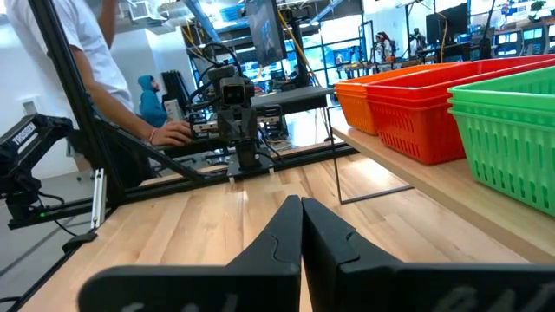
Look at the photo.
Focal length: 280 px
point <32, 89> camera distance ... 381.8 centimeters.
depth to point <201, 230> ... 52.9 centimeters.
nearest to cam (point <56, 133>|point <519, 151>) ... Point <519, 151>.
